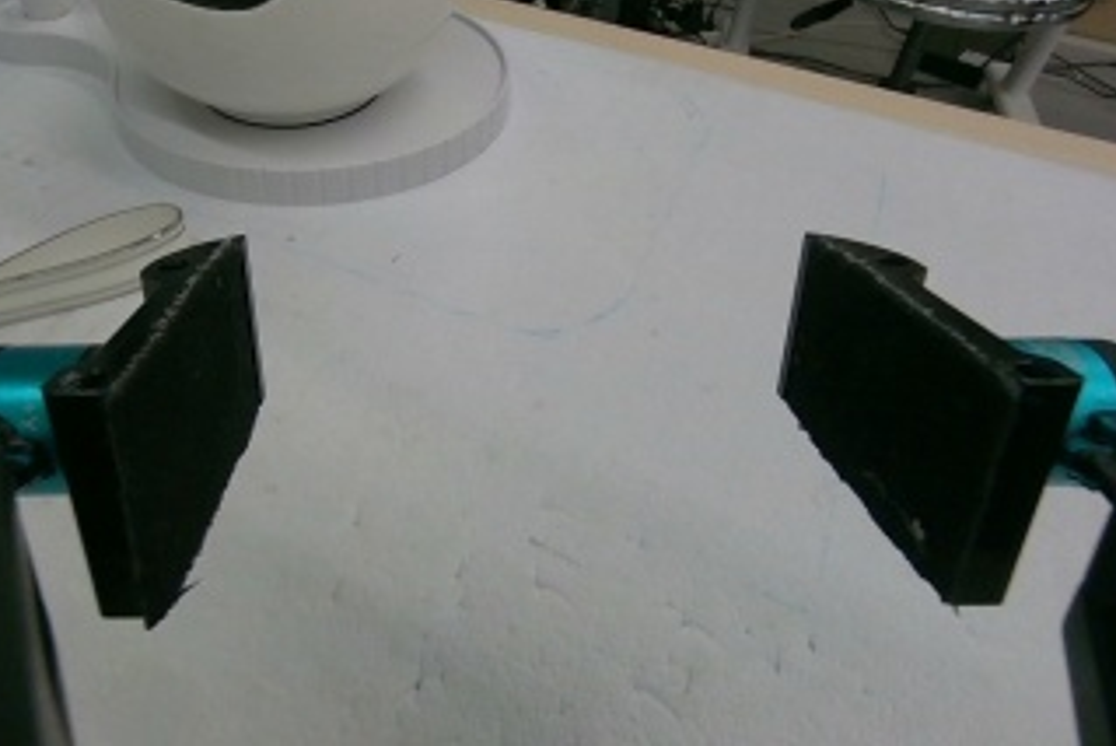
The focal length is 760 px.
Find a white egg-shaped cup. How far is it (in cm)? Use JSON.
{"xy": [288, 61], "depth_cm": 24.7}
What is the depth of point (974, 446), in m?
0.076
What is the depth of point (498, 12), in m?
0.419
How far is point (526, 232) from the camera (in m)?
0.269
